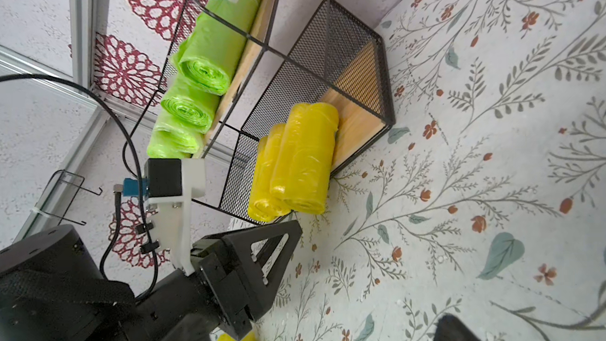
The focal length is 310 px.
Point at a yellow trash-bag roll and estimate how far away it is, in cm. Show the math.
Position in the image: (315, 126)
Edges: (297, 210), (313, 104)
Size in pixels = sqrt((313 - 297)^2 + (210 - 104)^2) = 107 px
True size: about 13.2 cm
Distance = focal length * true size / size in pixels = 310 * 13.2 / 107 = 38.2 cm
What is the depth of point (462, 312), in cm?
20.3
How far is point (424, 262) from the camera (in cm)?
24.4
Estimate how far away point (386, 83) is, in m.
0.382
